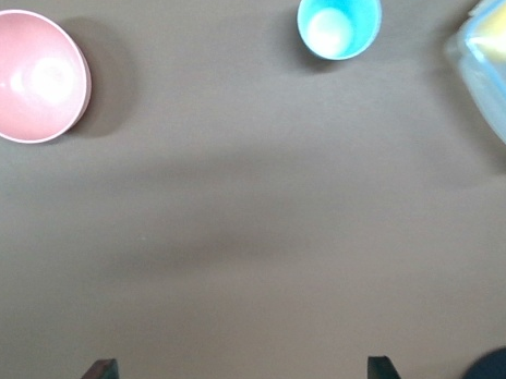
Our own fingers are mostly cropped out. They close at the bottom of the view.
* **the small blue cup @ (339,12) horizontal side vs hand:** right
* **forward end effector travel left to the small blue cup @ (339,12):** 33.0 cm
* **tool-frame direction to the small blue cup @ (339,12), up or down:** up
